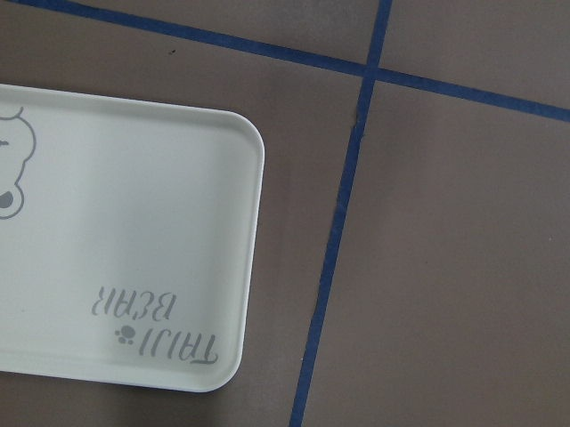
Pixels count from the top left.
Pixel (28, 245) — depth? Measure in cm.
33.0 cm

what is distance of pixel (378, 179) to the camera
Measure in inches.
13.3 in

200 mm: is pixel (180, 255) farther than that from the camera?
yes

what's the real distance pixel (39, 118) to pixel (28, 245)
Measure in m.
0.102 m

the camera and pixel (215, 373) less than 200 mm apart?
no

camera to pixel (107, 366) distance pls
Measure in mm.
334 mm

